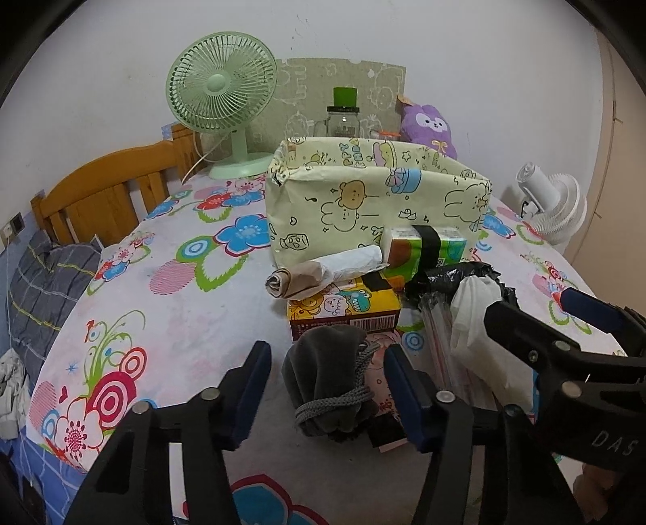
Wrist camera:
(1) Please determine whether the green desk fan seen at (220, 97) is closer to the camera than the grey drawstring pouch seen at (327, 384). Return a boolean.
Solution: False
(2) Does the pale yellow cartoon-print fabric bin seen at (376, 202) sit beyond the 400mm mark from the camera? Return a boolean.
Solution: False
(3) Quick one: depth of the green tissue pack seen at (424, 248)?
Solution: About 184mm.
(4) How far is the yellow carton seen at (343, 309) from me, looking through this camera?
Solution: About 156mm.
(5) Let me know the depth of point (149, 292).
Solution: About 206mm.
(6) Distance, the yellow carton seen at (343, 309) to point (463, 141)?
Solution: About 760mm.
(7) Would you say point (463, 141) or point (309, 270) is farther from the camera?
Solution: Point (463, 141).
